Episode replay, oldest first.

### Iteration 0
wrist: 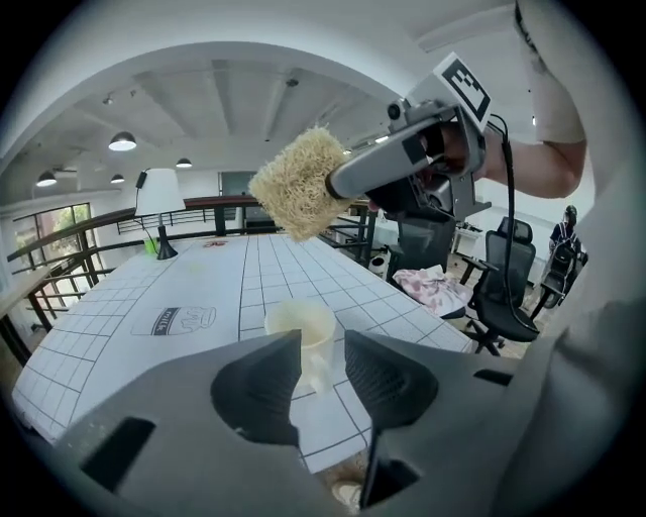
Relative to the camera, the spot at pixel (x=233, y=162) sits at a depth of 4342 mm.
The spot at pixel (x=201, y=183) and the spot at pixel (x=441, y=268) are 6593 mm apart.

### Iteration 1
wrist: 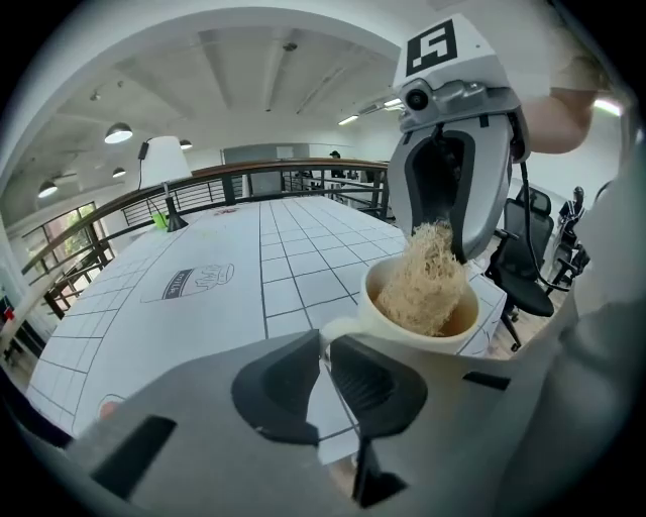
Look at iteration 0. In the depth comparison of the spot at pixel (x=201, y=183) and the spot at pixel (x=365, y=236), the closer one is the spot at pixel (x=365, y=236).
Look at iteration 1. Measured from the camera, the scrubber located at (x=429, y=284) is 69 mm away.
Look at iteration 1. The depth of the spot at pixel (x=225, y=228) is 462 mm.
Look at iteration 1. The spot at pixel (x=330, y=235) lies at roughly 404 mm from the camera.
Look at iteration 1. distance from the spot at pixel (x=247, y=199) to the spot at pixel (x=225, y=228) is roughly 555 mm
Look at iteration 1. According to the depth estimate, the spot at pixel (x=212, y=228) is 464 mm from the camera.
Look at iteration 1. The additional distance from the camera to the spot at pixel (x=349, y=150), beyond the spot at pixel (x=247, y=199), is 4205 mm.
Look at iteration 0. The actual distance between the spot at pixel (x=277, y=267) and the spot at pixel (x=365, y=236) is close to 1274 mm.
